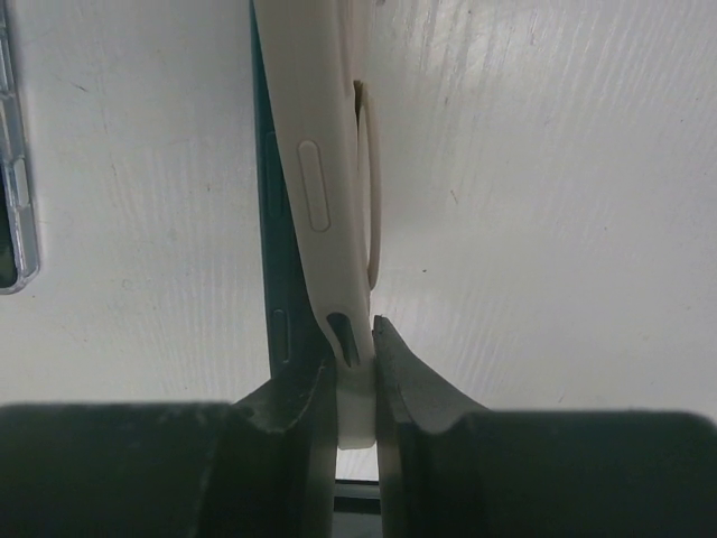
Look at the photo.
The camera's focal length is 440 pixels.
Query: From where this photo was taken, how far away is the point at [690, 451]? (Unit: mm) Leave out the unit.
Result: 31
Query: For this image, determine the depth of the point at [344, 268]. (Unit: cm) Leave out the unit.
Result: 9.7
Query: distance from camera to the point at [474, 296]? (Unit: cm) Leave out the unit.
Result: 19.2
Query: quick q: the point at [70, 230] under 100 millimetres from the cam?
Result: no
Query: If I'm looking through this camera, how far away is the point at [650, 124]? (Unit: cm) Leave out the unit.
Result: 14.9
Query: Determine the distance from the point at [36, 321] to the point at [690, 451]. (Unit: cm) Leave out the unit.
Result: 23.3
